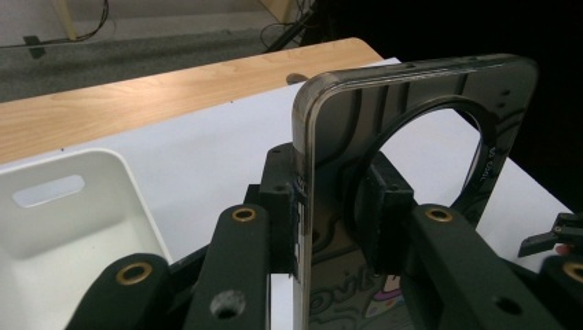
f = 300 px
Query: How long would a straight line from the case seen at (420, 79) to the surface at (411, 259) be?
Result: 0.047 metres.
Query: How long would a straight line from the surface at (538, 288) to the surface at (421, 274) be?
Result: 0.023 metres.
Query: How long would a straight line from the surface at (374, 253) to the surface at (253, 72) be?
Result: 0.463 metres.
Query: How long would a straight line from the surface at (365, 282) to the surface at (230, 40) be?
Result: 1.768 metres.
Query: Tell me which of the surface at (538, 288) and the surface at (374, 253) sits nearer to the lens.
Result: The surface at (538, 288).
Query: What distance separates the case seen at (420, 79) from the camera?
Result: 0.079 metres.
